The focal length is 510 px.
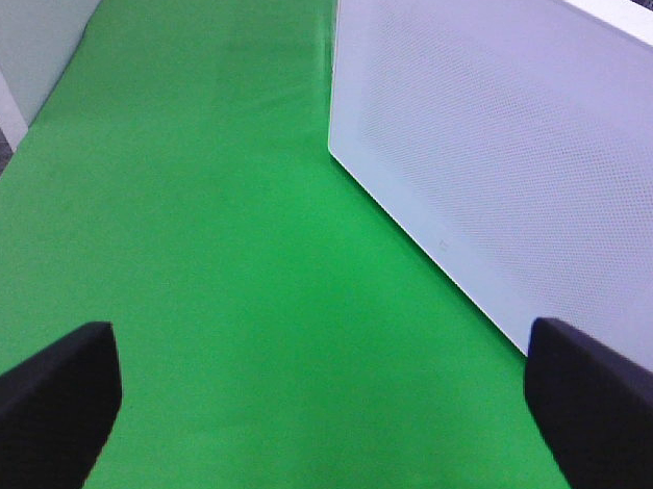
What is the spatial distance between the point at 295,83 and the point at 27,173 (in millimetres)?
316

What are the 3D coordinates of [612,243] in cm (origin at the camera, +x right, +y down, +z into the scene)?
(16.5, 0.0, 29.9)

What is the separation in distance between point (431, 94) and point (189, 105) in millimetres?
334

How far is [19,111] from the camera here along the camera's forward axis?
0.56m

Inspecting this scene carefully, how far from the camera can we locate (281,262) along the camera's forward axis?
1.506 ft

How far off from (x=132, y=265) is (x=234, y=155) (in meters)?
0.17

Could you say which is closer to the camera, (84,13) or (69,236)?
(69,236)

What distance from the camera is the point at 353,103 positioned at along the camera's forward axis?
0.47m

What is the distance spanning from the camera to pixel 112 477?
0.34m

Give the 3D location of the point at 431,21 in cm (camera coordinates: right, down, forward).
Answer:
(7.2, -15.3, 34.9)

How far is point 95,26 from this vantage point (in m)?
0.71

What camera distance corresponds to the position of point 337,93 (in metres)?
0.49

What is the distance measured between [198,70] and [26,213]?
281 millimetres

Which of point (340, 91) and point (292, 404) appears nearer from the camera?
point (292, 404)

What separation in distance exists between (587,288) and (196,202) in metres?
0.35

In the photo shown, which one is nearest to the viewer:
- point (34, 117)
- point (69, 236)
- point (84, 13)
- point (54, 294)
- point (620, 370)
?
point (620, 370)

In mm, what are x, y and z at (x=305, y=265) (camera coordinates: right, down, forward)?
(-19, 19, 457)

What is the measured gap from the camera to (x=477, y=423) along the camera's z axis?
1.221ft

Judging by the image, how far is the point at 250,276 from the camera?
1.471 feet

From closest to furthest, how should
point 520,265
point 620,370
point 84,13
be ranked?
point 620,370 < point 520,265 < point 84,13

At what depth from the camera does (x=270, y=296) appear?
1.429ft

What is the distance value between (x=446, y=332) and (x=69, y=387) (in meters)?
0.35

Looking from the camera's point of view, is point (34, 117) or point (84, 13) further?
point (84, 13)
